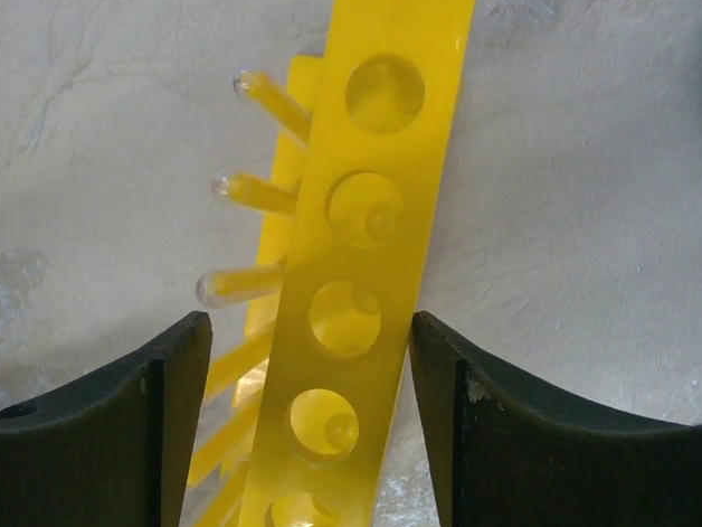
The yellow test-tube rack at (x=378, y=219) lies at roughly 0.14 m from the camera.
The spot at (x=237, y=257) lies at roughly 0.23 m from the camera.
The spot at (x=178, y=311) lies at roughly 0.24 m from the camera.
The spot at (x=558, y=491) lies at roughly 0.06 m from the camera.
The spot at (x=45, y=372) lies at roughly 0.25 m from the camera.
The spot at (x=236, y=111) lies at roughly 0.23 m from the camera.
